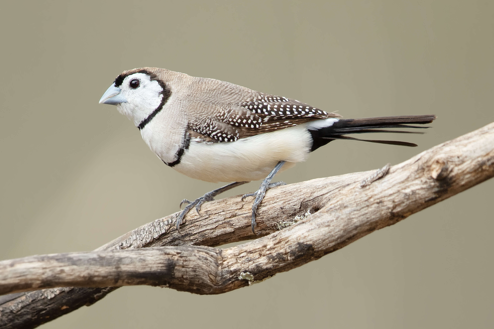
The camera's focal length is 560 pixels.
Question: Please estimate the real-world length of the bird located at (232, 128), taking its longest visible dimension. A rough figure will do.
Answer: ~0.10 m

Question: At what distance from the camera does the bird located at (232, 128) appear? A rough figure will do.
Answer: ~0.17 m

